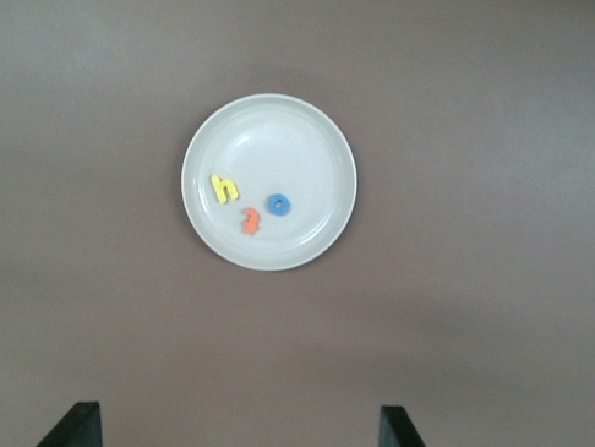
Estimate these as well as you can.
Work out how far pixel (x=255, y=41) is from the camera's viewpoint. (in millimetres)
Answer: about 539 mm
How far off is pixel (x=498, y=28) from pixel (x=255, y=41)? (in millimetres)
Answer: about 276 mm
How far is pixel (x=576, y=387) from where the picture was taken? (in millimetres)
Answer: about 617 mm
Is pixel (x=498, y=28) less than 1000 mm away from where the picture was taken?
Answer: yes
Guess how far pixel (x=142, y=186) is from the lens. (in millimetres)
Answer: about 556 mm
Between pixel (x=142, y=186) and pixel (x=576, y=387), what's the distance? (in millimetres)
Answer: about 605 mm
How far into the scene is pixel (x=376, y=157), counting from the camera? (in millimetres)
Answer: about 565 mm
